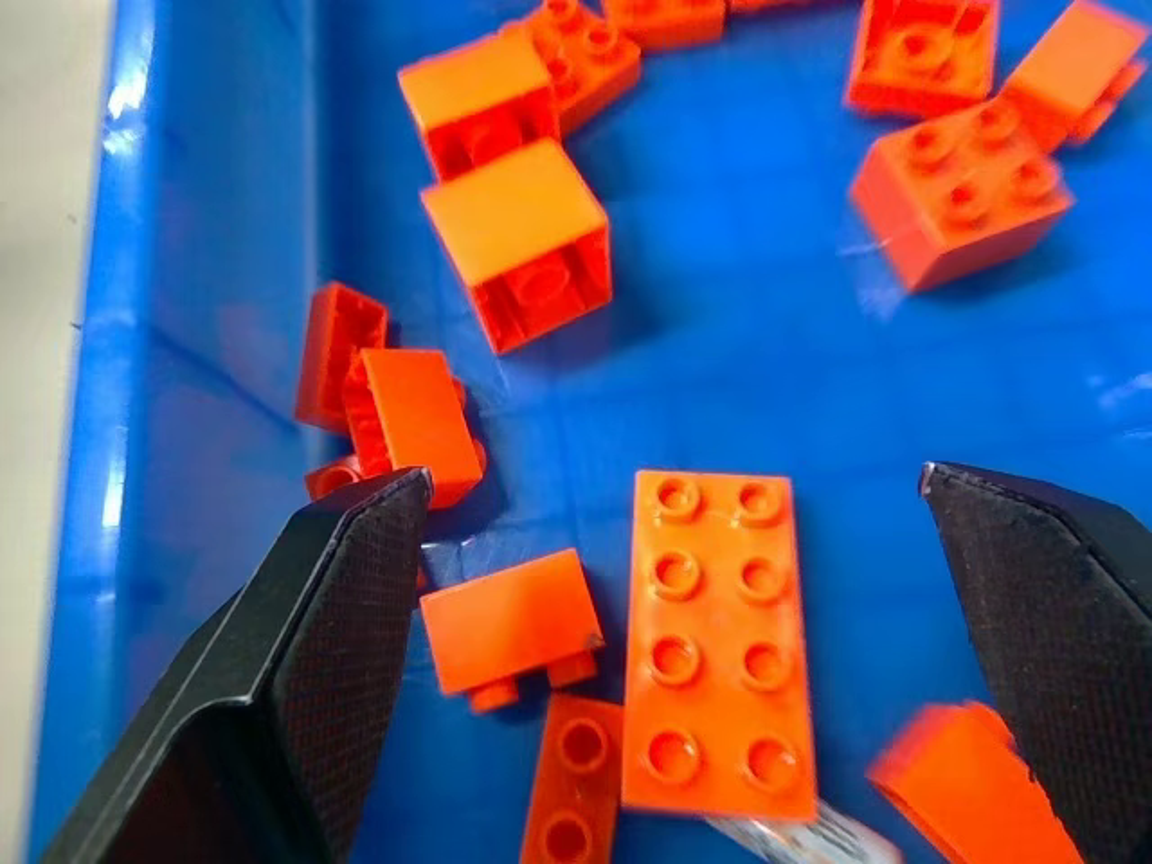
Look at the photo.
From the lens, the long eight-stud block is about 118 mm away.
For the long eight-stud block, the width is 29 mm.
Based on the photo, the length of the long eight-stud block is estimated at 56 mm.
